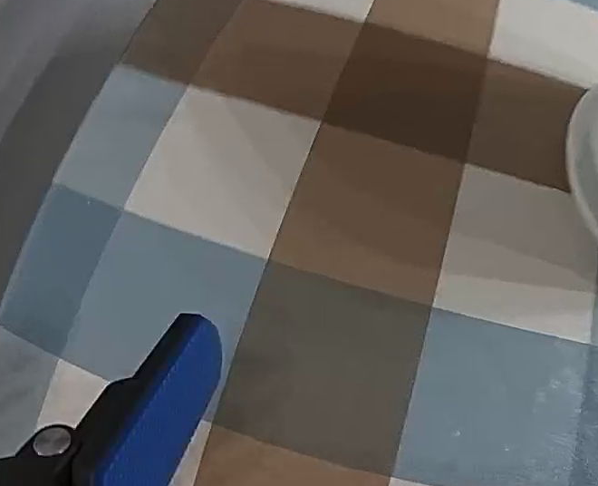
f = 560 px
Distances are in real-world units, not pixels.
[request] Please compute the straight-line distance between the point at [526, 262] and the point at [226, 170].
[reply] About 0.121 m
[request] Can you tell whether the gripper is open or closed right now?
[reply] Can't tell, only one finger visible
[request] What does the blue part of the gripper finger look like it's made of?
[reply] It looks like it's made of plastic or a rubbery material.
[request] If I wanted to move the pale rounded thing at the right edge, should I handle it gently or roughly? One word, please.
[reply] Gently
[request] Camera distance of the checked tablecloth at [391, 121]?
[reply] About 0.226 m
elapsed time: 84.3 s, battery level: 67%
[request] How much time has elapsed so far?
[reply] 84.3 s
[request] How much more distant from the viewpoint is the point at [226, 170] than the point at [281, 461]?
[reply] About 0.042 m
